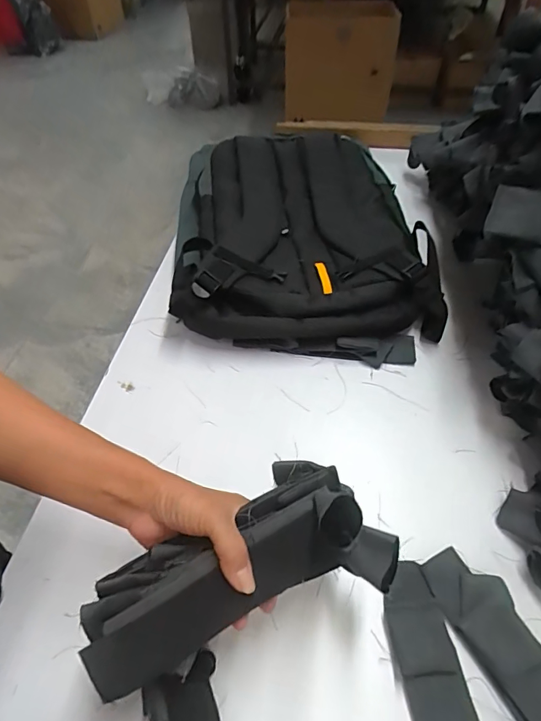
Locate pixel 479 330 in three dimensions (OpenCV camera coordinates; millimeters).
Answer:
(283, -41, 601)

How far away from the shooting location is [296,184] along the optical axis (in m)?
0.76

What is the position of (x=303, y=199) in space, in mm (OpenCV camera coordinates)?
(55, -267, 735)

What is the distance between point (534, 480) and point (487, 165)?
365mm

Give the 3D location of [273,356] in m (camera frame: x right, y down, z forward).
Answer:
(0.004, -0.005, 0.593)

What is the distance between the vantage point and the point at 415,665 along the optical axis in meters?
0.35

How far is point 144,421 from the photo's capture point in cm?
52.8

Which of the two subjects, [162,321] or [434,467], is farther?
[162,321]

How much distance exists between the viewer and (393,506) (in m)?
0.45

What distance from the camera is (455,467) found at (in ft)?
1.57

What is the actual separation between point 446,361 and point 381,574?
1.123 ft

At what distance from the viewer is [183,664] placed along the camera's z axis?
0.29 metres

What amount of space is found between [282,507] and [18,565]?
26.8 centimetres

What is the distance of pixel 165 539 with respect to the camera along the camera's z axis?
12.91 inches

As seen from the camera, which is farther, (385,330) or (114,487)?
(385,330)

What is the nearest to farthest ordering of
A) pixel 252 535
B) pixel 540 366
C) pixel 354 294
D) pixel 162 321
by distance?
pixel 252 535 → pixel 540 366 → pixel 354 294 → pixel 162 321

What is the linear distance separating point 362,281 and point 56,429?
405mm

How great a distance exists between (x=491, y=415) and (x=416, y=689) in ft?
0.97

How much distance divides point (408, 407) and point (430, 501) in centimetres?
11.5

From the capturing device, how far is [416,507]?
0.45 m

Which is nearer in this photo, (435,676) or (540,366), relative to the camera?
(435,676)

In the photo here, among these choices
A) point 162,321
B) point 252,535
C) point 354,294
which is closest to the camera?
point 252,535

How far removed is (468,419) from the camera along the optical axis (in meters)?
0.51
